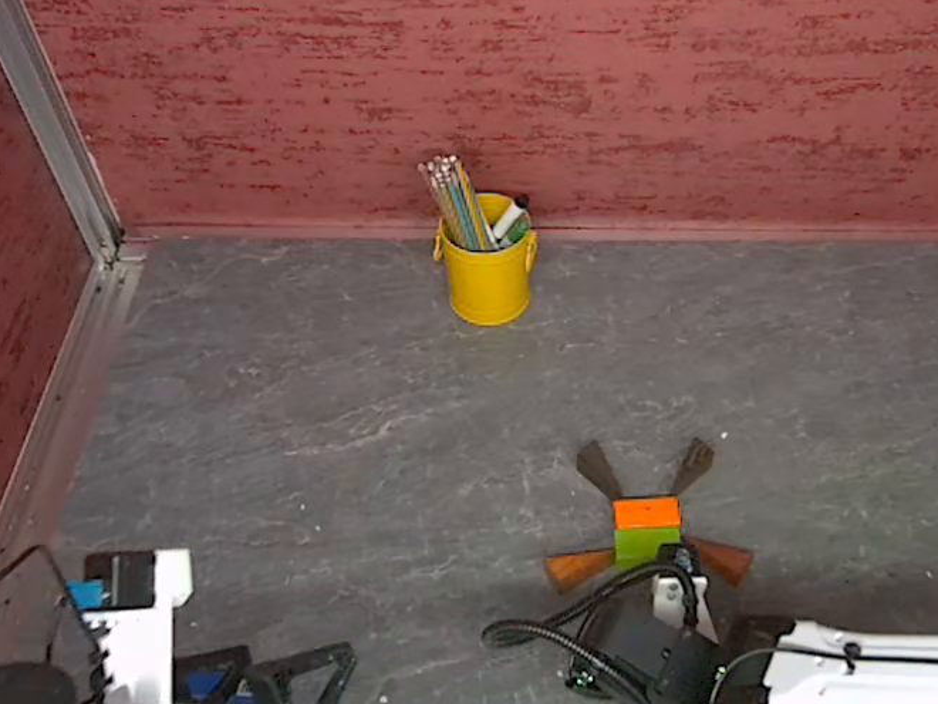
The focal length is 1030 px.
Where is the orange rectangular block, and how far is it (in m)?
(630, 512), 0.970 m
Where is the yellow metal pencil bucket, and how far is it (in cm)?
(489, 288), 111.9 cm
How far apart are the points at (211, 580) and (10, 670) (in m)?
0.489
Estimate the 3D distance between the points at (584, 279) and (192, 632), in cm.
56.3
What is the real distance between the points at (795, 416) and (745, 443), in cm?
6.6
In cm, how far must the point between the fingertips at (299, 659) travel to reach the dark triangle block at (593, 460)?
43.1
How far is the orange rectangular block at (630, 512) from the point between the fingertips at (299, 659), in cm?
40.6
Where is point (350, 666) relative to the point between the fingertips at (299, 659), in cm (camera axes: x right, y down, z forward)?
3.8, -0.6, -3.2
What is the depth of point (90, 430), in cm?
106.1
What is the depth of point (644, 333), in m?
1.142
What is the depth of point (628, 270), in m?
1.205
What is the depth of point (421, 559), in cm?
96.6
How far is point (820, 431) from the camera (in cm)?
106.7
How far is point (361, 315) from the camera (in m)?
1.157
